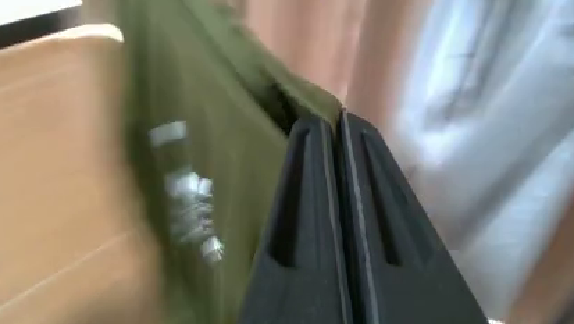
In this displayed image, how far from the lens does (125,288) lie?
1.10 m

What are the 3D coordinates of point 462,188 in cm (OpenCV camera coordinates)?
(17.8, 2.7, 45.2)

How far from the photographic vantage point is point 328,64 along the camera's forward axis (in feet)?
3.10

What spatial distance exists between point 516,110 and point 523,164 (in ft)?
0.16

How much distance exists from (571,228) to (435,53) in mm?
447

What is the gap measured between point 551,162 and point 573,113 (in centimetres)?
4.6

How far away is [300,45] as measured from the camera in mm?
1035

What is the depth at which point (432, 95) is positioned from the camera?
0.58 m

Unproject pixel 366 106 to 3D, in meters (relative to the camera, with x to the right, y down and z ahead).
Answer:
(0.176, -0.122, 0.987)

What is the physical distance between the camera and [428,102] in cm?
58.9

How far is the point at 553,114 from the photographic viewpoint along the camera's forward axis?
31.5 cm

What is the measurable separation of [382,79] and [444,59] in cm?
35.9

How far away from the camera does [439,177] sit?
19.32 inches

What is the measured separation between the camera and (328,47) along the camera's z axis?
0.92m

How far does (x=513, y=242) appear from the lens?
0.40m

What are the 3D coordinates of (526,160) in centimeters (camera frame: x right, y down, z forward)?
(19.5, -0.1, 35.8)
